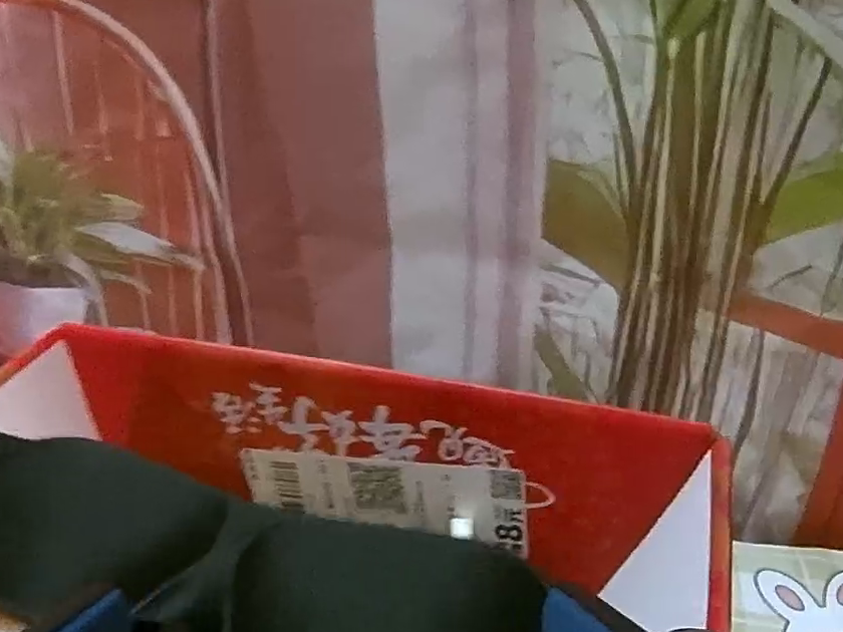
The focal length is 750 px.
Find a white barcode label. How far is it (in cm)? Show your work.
Pixel: (382, 489)
Edges: (241, 458), (527, 515)
Size in pixels = sqrt((527 - 241)**2 + (515 - 458)**2) = 292 px
True size ~ 13.4 cm
Depth = focal length * true size / size in pixels = 750 * 13.4 / 292 = 34.4 cm
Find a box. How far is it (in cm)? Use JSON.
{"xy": [633, 448], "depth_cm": 26.7}
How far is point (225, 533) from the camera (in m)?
0.263
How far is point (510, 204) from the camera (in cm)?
40.8
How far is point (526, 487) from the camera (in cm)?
29.5
